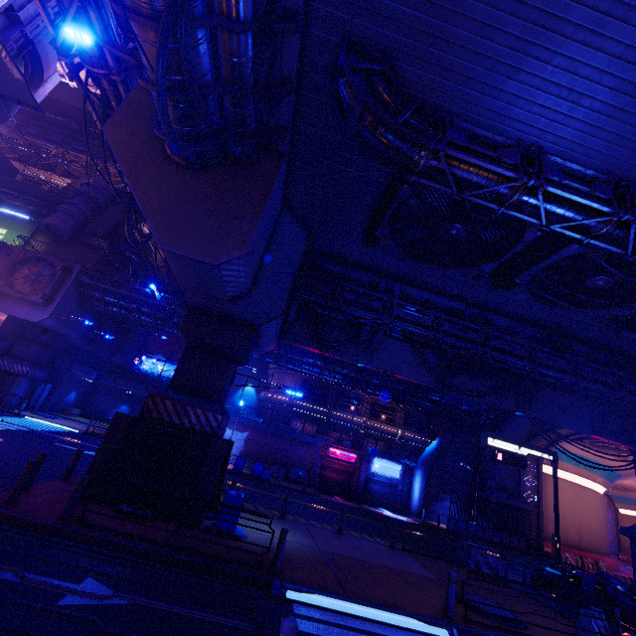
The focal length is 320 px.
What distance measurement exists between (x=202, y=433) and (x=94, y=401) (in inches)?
1379

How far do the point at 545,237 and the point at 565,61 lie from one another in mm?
6167

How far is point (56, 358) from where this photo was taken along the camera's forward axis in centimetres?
3378

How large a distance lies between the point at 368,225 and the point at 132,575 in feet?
44.4

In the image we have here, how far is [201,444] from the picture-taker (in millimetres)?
11297

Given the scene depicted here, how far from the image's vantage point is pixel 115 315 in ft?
104

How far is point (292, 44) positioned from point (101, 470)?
13781mm

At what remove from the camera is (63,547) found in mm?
4098

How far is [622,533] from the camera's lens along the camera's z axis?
20.0 m

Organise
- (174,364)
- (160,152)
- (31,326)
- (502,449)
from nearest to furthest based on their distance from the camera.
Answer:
(160,152) < (502,449) < (31,326) < (174,364)

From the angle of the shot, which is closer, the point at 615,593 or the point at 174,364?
the point at 615,593

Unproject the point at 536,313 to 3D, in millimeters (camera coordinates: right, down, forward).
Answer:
(11564, -237, 16859)

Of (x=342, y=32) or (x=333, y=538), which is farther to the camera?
(x=333, y=538)

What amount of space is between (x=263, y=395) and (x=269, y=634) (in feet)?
123

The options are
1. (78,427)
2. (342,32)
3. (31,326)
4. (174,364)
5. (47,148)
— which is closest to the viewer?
(342,32)

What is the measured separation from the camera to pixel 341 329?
17.8 m

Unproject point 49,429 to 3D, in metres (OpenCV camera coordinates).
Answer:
(-19.64, 8.17, 23.23)

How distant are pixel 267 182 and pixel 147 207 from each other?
387 cm

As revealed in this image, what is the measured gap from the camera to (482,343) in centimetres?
1566

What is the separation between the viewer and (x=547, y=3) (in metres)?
6.63

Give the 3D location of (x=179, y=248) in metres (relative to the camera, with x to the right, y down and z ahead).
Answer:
(-4.10, -2.04, 9.40)

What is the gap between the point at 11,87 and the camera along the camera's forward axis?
12.2m

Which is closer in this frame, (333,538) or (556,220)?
(556,220)
